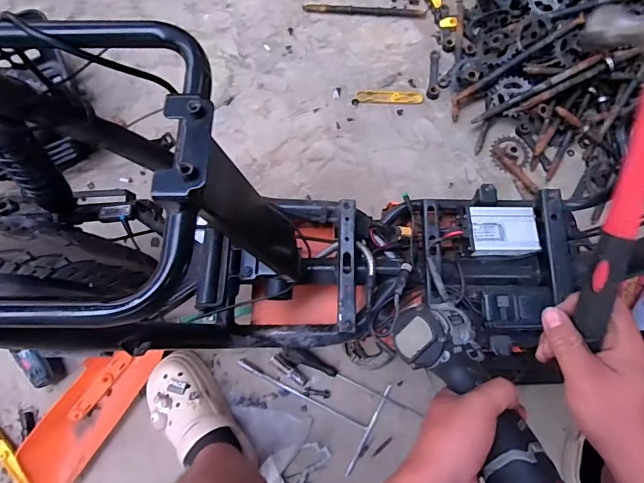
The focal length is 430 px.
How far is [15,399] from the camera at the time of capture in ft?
2.742

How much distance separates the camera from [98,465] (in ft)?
2.653

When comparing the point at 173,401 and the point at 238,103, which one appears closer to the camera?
the point at 173,401

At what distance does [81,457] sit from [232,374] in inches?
11.49

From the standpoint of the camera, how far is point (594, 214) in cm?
89.5

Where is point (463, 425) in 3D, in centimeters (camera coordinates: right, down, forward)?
(11.0, 14.3, 32.6)

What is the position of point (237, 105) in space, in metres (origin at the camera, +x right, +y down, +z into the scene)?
(-0.191, -0.312, 0.995)

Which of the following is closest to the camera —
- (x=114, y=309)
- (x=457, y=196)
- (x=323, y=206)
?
(x=114, y=309)

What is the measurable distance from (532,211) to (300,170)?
50.0cm

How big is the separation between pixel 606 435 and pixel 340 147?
2.513 ft

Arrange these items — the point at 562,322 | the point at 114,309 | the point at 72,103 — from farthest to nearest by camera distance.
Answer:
the point at 72,103 → the point at 562,322 → the point at 114,309

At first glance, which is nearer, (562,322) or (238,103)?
(562,322)

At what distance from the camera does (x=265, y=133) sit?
3.267ft

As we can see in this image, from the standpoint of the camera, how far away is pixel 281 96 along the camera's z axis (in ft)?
3.277

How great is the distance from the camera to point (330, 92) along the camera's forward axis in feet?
3.205

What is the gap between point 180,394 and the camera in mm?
781

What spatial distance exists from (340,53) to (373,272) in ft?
2.113

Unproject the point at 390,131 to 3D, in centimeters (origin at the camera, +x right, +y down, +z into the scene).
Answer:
(15.6, -25.0, 96.5)

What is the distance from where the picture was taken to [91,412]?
82.7cm

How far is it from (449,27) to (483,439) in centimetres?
97.3

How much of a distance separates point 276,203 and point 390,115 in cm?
46.2

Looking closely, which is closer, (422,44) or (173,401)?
(173,401)

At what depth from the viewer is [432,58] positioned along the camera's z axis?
1.000 metres
